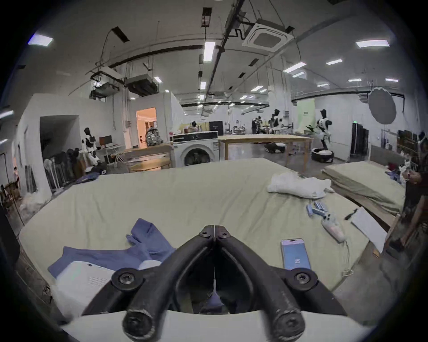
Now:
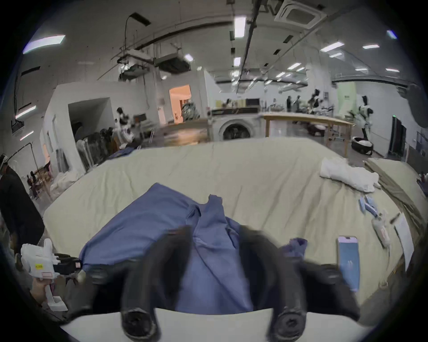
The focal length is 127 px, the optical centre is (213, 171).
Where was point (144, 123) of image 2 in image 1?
[109, 146]
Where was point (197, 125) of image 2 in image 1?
[160, 149]
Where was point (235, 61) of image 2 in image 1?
[202, 84]
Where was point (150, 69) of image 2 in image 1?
[120, 89]
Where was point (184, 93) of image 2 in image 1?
[150, 115]
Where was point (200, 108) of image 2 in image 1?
[164, 131]
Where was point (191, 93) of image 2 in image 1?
[157, 116]
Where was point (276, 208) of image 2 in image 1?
[224, 223]
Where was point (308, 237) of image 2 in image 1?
[253, 244]
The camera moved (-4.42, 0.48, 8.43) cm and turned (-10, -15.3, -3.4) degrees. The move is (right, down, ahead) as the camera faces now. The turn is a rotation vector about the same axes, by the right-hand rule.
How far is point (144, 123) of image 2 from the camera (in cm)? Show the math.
Same point in image 1: (109, 146)
Lens distortion: too large to triangulate
Depth by eye ≈ 501.5 cm
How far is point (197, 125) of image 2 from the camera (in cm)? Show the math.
Same point in image 1: (160, 149)
Lens distortion: small
Corrected for the turn = (160, 149) rotated by (10, 15.3, 3.4) degrees = (197, 125)
Parallax in x = 197 − 197 = 0 px, too small to triangulate
Depth by eye ≈ 163.4 cm
